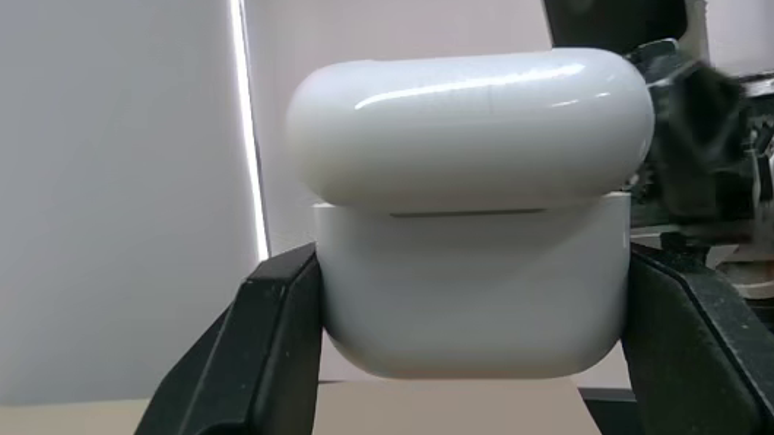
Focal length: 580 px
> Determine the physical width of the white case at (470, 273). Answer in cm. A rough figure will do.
5 centimeters.
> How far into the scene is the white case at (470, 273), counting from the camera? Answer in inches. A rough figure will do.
3 inches.
